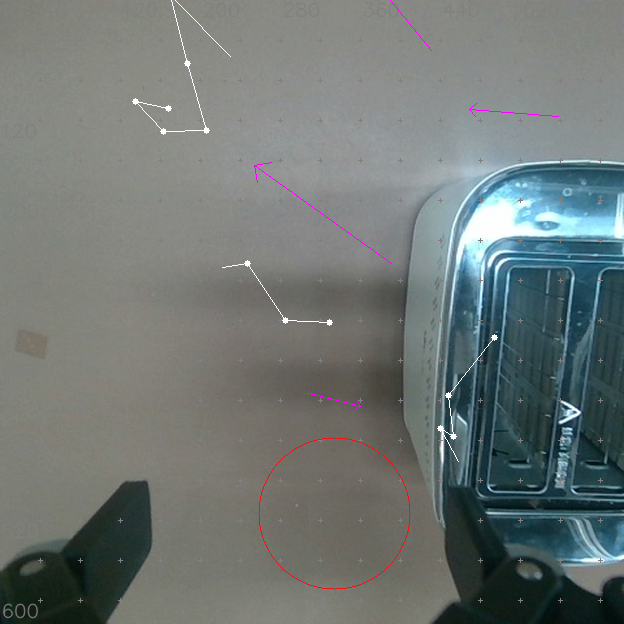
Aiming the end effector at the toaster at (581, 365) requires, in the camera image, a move up.
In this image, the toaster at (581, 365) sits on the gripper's right.
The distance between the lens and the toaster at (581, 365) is 0.295 m.
